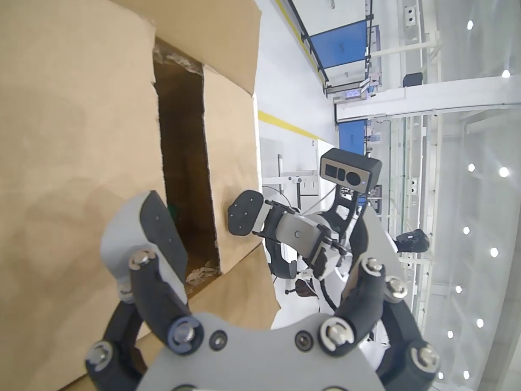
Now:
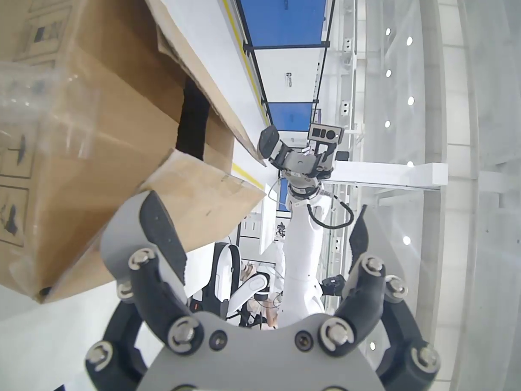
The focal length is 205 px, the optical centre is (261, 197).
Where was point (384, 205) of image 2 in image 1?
[473, 132]
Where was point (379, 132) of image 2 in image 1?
[460, 38]
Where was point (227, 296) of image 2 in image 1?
[296, 258]
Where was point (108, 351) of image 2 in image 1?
on the gripper
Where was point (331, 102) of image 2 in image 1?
[390, 12]
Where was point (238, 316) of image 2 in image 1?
[310, 272]
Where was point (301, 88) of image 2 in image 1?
[348, 5]
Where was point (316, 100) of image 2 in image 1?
[370, 16]
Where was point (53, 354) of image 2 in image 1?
hidden
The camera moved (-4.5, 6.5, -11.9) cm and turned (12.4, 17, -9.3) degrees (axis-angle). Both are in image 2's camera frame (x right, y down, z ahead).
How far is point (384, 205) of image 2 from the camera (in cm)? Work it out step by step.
Match in image 1: (473, 132)
Lens distortion: too large to triangulate
Estimated depth ≈ 656.5 cm
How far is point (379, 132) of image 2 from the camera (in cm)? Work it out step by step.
Match in image 1: (460, 38)
Lens distortion: too large to triangulate
Estimated depth ≈ 621.9 cm
